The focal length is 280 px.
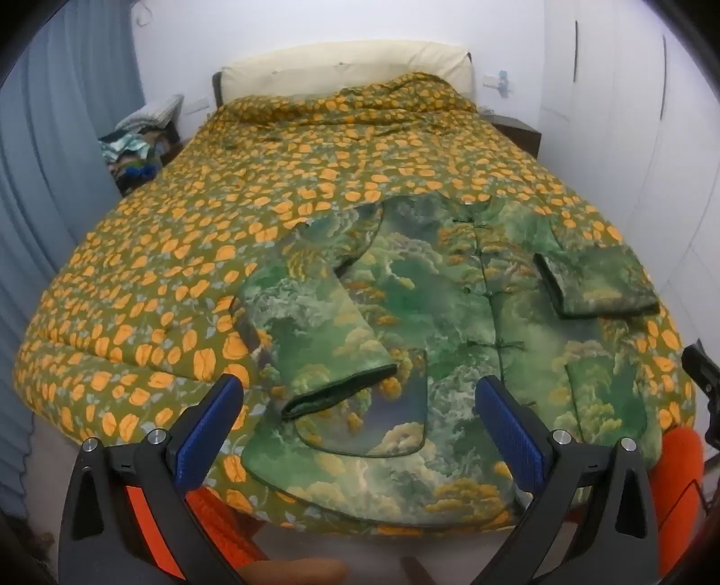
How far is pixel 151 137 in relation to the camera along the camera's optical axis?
1358mm

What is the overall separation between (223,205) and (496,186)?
0.670 m

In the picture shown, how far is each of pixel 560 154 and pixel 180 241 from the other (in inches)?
83.17

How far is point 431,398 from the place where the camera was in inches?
9.61

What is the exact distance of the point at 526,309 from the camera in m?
0.305

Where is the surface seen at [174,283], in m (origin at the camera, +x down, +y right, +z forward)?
(-0.023, -0.318, 0.408)

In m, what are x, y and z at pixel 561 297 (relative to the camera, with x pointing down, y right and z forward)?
(0.002, 0.261, 0.286)

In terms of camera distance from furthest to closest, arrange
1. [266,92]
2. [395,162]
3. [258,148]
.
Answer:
[266,92]
[258,148]
[395,162]

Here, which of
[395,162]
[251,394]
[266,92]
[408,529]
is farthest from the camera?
[266,92]

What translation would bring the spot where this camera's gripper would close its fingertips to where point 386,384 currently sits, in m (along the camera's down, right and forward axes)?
(0.048, 0.028, 0.121)

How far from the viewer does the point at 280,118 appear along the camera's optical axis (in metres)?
1.144

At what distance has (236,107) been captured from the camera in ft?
3.935

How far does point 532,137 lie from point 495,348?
5.705ft

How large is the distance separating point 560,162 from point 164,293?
214.7 centimetres

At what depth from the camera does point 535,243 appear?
387 mm

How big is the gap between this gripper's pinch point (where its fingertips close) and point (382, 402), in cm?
12.8

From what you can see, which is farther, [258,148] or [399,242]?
[258,148]

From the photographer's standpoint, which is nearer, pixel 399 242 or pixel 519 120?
pixel 399 242

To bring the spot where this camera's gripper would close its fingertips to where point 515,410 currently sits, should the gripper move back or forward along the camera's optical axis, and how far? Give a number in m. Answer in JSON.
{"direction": "back", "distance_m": 0.046}

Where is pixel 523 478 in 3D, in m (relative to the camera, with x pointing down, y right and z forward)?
(0.059, 0.054, 0.064)

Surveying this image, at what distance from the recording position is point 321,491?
0.185 metres

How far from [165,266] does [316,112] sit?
3.463 ft

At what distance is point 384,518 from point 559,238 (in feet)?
1.659

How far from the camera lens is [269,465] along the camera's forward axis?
7.92 inches

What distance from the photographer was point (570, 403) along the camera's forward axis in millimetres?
205

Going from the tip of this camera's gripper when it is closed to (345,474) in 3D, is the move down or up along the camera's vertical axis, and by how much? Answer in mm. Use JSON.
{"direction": "down", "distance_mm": 112}

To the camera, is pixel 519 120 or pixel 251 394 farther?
pixel 519 120
